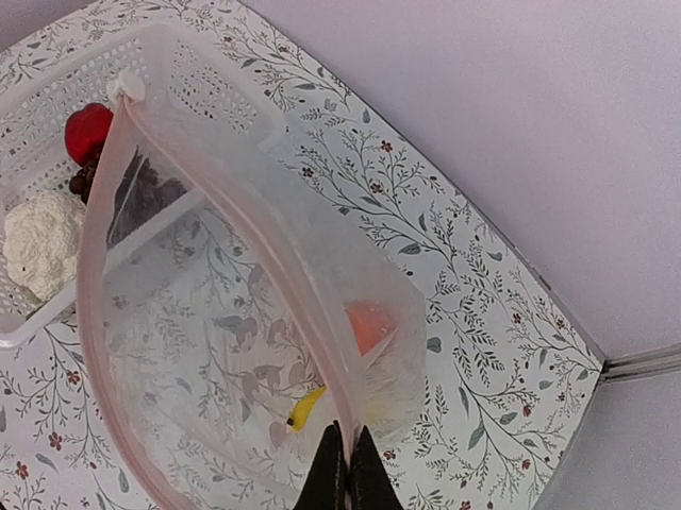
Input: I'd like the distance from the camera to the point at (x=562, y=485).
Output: roughly 38.1 cm
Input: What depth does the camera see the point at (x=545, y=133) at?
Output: roughly 36.6 cm
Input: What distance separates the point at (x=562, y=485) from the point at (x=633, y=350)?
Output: roughly 24.1 cm
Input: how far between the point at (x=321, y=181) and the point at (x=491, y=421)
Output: roughly 36.5 cm
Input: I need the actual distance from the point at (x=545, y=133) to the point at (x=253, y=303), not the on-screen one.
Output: roughly 38.2 cm
